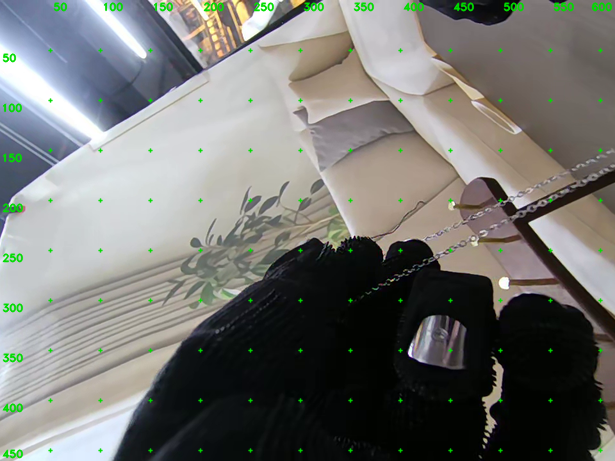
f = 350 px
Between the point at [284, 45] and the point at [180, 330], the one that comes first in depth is the point at [180, 330].
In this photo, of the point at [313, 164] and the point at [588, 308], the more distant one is the point at [313, 164].
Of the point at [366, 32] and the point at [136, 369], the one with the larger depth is the point at [366, 32].
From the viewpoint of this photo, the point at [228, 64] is 0.96 m away.
